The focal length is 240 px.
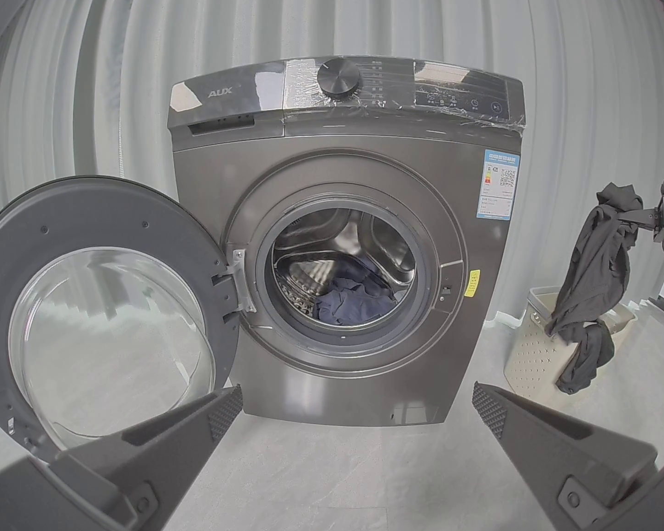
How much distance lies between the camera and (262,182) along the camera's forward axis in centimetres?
36.9

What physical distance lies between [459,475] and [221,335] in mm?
653

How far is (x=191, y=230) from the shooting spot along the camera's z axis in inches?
12.81

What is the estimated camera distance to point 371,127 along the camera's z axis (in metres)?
0.31

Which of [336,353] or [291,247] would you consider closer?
[336,353]

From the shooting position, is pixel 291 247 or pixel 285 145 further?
pixel 291 247

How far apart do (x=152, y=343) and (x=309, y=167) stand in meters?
0.36

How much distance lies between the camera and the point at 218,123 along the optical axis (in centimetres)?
32.5

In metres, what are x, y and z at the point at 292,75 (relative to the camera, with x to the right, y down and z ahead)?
(-0.062, -0.277, 0.291)

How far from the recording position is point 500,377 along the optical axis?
0.70 m

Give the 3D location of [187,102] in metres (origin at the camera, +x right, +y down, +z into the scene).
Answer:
(-0.241, -0.264, 0.313)

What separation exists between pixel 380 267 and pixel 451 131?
47.1 centimetres

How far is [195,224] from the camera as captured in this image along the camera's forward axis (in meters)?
0.33

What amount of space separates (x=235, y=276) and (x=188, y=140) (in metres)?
0.25

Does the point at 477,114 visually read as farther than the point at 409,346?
No

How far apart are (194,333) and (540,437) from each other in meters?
0.37

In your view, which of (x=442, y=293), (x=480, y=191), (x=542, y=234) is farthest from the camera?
(x=542, y=234)

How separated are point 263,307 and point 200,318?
0.413 ft

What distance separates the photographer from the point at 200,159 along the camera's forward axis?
355 millimetres

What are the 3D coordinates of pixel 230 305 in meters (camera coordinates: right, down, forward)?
(-0.181, 0.070, 0.406)

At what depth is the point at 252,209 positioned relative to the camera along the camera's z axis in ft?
1.28

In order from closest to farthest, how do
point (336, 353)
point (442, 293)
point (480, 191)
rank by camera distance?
1. point (480, 191)
2. point (442, 293)
3. point (336, 353)

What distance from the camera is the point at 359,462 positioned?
1.641ft
